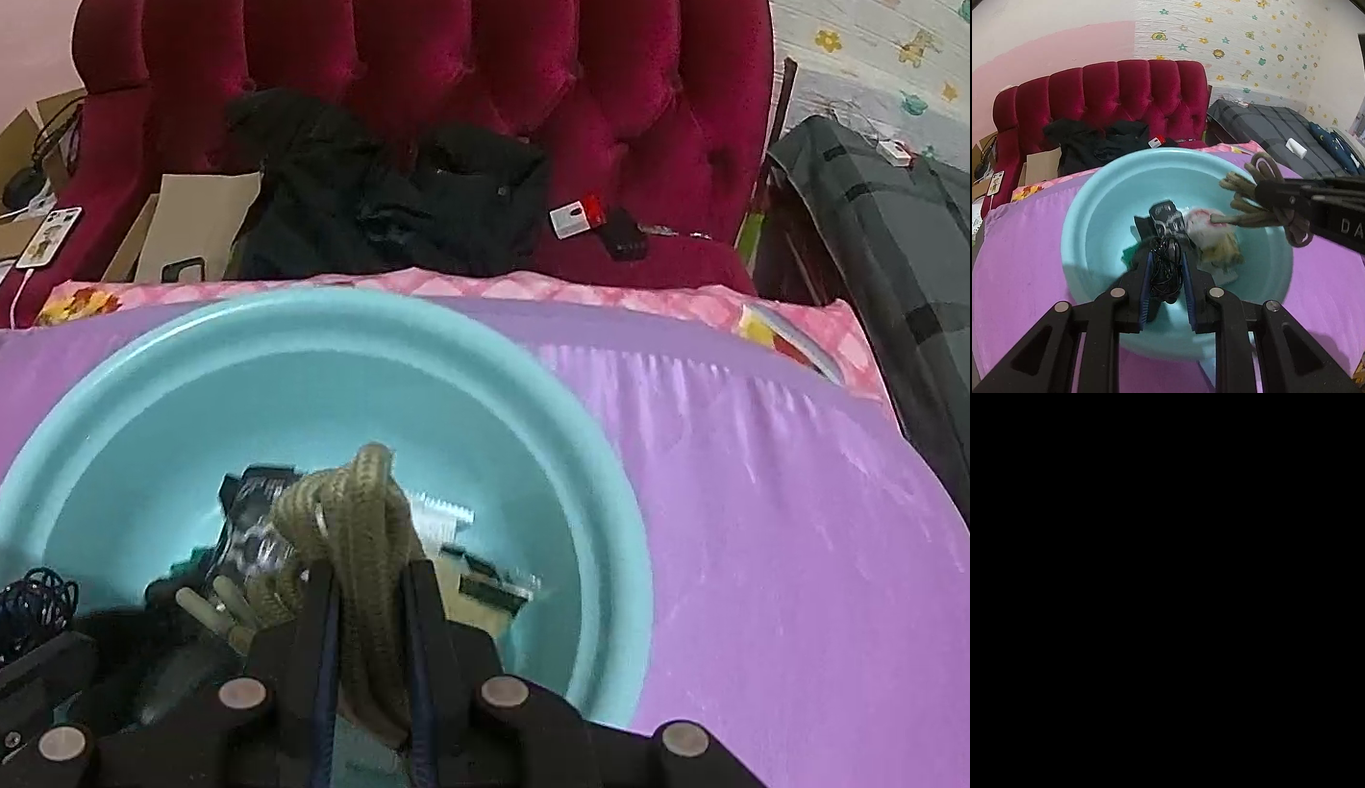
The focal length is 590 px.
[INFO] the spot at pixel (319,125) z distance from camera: 0.785 m
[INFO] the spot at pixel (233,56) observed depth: 0.803 m
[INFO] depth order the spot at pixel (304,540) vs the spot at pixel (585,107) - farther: The spot at pixel (585,107)
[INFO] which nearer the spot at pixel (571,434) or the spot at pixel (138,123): The spot at pixel (571,434)
